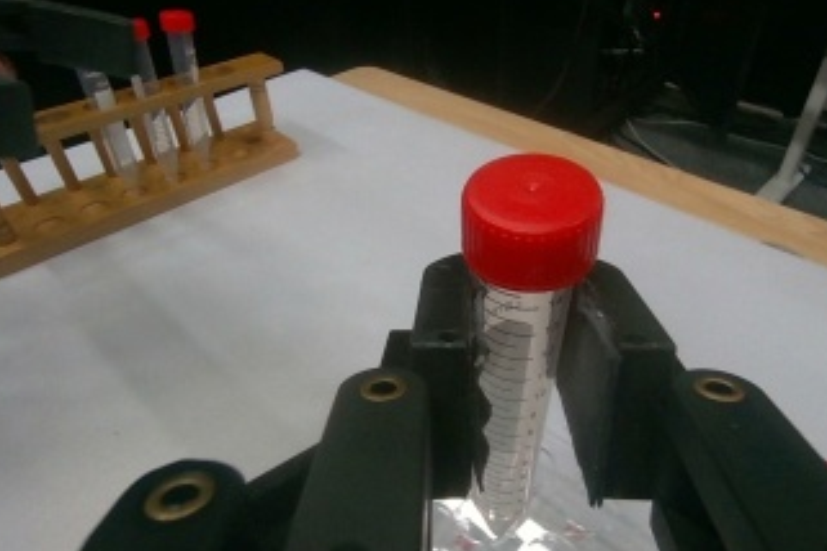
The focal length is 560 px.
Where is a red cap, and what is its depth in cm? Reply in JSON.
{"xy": [534, 199], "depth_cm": 6.8}
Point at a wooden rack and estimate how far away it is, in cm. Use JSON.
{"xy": [21, 233], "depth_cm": 38.4}
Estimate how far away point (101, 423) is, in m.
0.282
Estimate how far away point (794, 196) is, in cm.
158.2
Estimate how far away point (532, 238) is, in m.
0.065
